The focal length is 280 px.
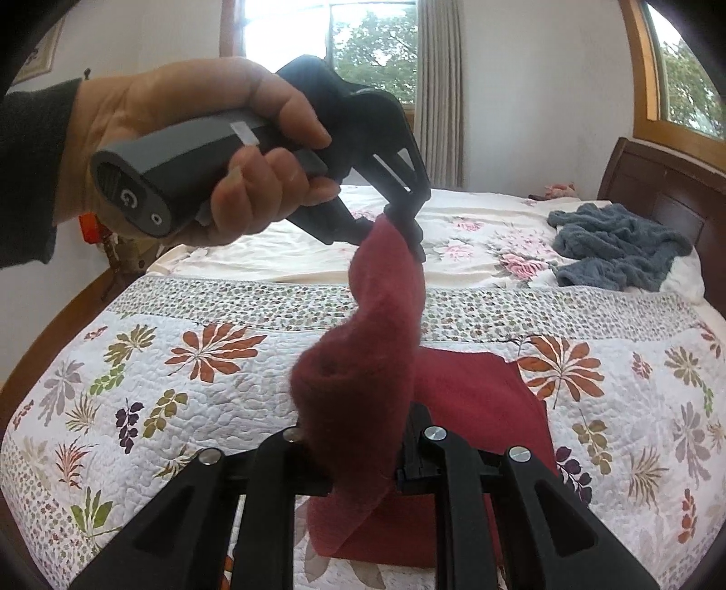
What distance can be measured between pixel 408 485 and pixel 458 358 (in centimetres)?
34.0

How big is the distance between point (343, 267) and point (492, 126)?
1.74m

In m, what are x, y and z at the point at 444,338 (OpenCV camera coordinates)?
(0.134, 0.048, 0.442)

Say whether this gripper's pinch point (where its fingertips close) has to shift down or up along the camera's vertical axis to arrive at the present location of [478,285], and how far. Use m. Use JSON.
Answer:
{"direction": "up", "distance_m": 0.088}

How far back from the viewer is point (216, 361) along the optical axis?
0.38 meters

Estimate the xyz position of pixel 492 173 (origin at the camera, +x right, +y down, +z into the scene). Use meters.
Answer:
(0.939, -0.986, 1.686)

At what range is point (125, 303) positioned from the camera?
0.52 metres

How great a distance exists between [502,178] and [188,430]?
2195mm

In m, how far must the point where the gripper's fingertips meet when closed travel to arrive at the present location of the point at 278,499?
0.08

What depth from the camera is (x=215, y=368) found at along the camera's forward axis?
1.211ft

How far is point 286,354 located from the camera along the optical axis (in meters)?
0.40

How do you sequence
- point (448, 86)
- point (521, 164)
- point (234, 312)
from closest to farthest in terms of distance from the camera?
point (234, 312) < point (448, 86) < point (521, 164)

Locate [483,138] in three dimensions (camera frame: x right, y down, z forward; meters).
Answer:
(0.848, -1.198, 1.547)

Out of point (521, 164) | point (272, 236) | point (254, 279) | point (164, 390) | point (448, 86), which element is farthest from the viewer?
point (521, 164)

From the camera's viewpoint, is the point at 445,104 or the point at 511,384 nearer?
the point at 511,384

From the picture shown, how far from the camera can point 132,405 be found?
290mm

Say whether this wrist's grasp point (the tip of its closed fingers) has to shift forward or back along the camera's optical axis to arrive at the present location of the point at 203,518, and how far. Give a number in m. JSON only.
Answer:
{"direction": "back", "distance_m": 0.088}

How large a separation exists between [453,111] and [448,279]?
1543mm

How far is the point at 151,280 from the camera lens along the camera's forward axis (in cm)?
60.1

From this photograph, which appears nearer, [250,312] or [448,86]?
[250,312]

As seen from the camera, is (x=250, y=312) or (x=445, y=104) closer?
(x=250, y=312)

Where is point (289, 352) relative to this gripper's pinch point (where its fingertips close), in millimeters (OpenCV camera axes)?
(-110, 28, 277)

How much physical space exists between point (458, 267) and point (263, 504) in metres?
0.64

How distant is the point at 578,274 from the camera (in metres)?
0.55

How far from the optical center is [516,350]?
1.277 feet

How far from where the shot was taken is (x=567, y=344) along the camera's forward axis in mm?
374

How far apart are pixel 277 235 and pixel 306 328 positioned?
18.61 inches
